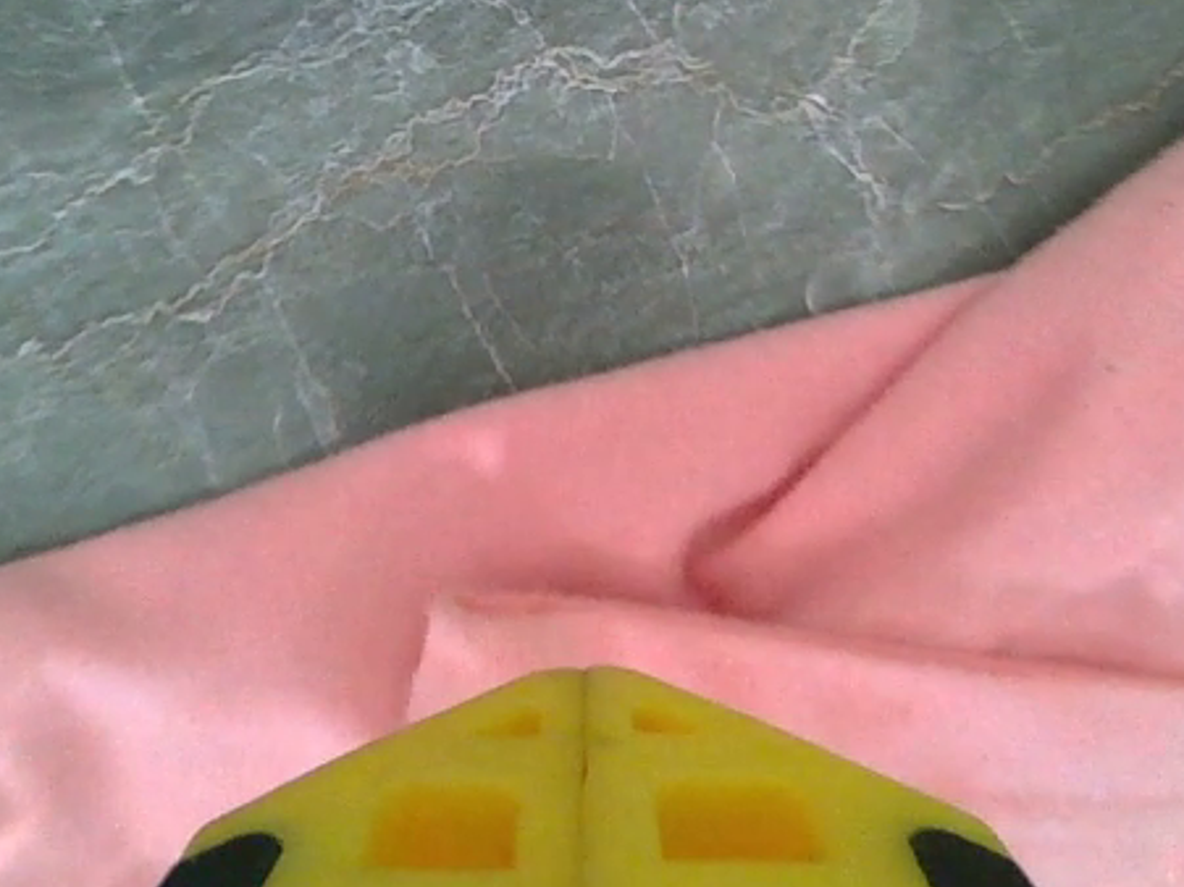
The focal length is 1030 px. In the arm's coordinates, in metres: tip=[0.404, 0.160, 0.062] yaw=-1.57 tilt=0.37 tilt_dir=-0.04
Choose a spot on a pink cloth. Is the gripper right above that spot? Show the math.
Pink cloth: at (1046, 536)
Where the gripper would land: (588, 613)
Error right in the image ~ 0.053 m
Error up in the image ~ 0.010 m
Image right, in the arm's axes = (cos(yaw), sin(yaw)) = (cos(-1.57), sin(-1.57)) = (0.001, -1.000)
Image up, in the arm's axes = (-sin(yaw), cos(yaw)) = (1.000, 0.001)
Move = error right * image right + error up * image up = 0.053 * (0.001, -1.000) + 0.010 * (1.000, 0.001) = (0.010, -0.053) m
New position = tip + move = (0.404, 0.160) + (0.010, -0.053) = (0.414, 0.107) m
Distance to move = sqrt(0.010**2 + (-0.053)**2) = 0.054 m
Lined up (within 0.02 m)? 0.054 >= 0.02, so no
